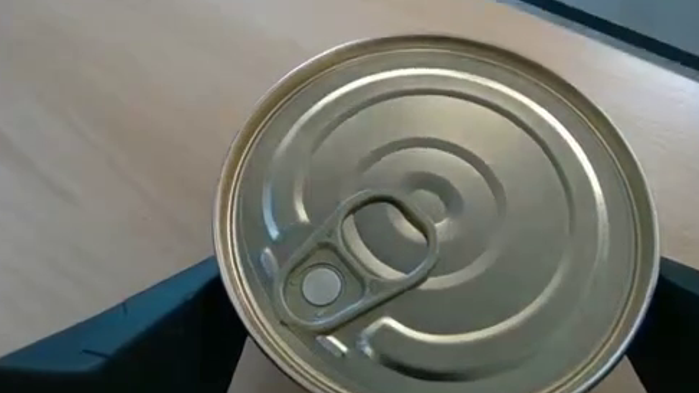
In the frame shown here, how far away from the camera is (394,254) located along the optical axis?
0.290ft

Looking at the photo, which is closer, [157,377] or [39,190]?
[157,377]

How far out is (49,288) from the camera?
0.444 feet

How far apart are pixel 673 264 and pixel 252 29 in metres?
0.156

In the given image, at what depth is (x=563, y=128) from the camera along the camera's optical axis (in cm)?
9.1

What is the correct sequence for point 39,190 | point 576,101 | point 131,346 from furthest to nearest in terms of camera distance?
point 39,190 → point 576,101 → point 131,346

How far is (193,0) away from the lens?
0.187 meters

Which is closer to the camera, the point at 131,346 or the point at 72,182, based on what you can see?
the point at 131,346

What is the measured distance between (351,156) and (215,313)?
3.9 cm

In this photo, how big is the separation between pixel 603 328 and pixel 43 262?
0.470 ft

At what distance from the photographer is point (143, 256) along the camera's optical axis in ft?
0.453

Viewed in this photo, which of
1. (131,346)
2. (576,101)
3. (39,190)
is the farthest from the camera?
(39,190)

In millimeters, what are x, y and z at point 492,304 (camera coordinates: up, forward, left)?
(-19, 82, -26)

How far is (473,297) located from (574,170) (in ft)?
0.104

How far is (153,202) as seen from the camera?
0.479ft

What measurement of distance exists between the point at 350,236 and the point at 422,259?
0.014 metres

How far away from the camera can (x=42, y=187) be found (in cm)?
15.0

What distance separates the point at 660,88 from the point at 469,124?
113 millimetres

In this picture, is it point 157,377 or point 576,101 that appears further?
point 576,101

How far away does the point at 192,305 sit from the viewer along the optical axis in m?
0.080

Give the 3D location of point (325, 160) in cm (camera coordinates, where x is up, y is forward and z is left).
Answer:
(0.7, 9.3, 0.4)

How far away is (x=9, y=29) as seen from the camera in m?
0.183

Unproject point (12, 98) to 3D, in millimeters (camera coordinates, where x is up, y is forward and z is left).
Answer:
(33, 167, 114)
